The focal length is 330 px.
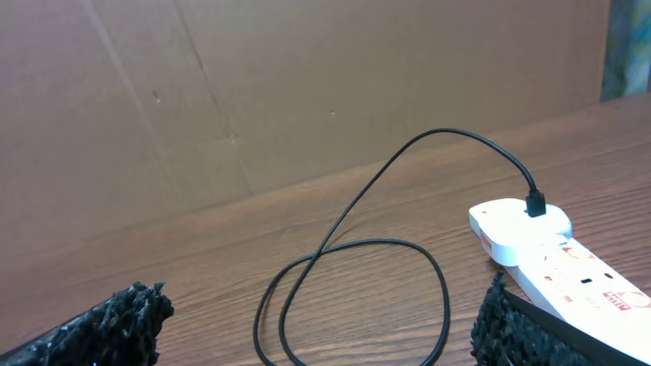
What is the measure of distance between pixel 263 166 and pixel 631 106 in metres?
0.641

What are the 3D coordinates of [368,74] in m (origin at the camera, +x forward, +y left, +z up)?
(0.570, -0.080, 0.184)

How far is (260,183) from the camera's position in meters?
0.652

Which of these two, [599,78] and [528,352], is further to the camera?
[599,78]

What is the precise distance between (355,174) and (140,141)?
40.7 cm

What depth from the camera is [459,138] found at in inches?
23.83

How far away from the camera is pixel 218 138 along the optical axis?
0.616 meters

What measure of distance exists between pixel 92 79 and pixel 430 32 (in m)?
0.586

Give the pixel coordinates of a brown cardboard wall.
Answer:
[306, 81]

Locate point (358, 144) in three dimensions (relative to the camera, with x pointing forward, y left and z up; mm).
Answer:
(622, -67, 68)

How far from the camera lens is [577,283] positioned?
257mm

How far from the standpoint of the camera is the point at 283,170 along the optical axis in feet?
2.104

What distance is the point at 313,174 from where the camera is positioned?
2.118 feet

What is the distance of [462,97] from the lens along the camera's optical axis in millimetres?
587

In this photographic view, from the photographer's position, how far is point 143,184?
652 millimetres

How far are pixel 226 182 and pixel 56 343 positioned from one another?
1.993ft

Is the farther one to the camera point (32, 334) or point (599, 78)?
point (599, 78)

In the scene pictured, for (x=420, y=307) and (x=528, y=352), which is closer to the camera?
(x=528, y=352)
